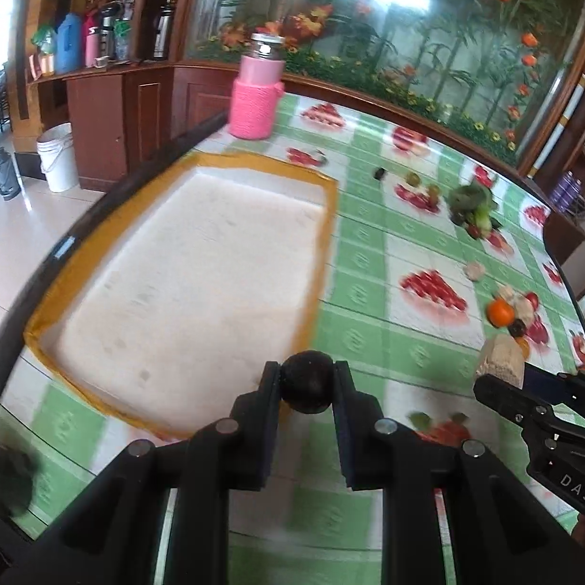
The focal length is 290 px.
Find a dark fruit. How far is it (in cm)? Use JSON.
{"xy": [307, 388], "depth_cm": 10.9}
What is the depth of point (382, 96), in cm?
102.9
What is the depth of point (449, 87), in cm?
96.3
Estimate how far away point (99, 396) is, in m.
0.155
